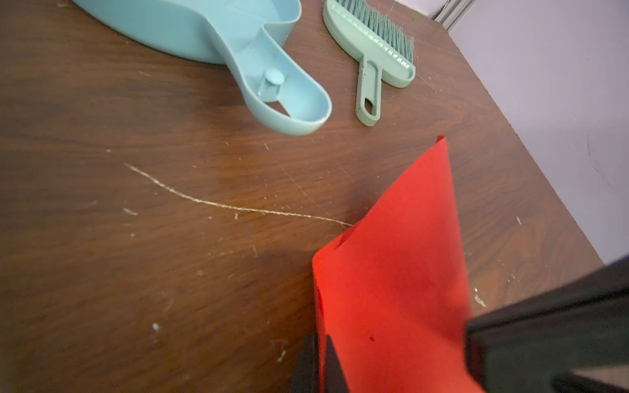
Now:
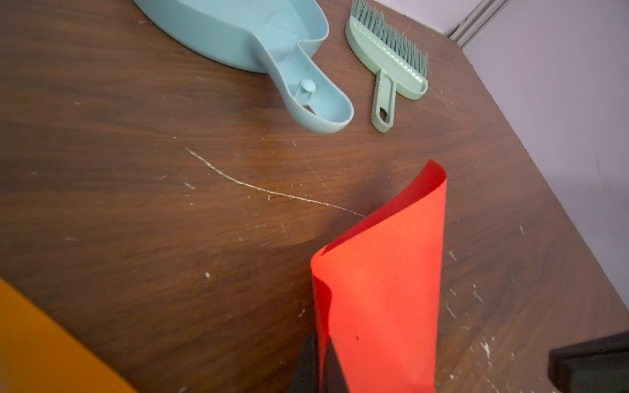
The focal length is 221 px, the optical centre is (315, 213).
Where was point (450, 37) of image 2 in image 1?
[435, 19]
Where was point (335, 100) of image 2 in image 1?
[310, 92]
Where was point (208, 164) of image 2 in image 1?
[156, 181]
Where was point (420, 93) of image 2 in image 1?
[408, 80]
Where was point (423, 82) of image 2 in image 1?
[410, 67]
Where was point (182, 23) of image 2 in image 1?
[111, 4]
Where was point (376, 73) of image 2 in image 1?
[359, 59]
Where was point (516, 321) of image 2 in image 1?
hidden
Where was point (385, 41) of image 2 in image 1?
[367, 24]
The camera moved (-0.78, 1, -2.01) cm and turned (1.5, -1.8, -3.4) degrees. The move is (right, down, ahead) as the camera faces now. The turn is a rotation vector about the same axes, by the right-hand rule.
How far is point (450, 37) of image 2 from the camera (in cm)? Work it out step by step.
Match in image 1: (435, 19)
Lens distortion: small, but non-square pixels can throw off triangulation
Depth by eye ~ 49.0 cm
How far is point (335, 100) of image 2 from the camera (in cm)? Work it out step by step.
Match in image 1: (310, 92)
Lens distortion: small, but non-square pixels can throw off triangulation
Depth by eye ~ 12.2 cm
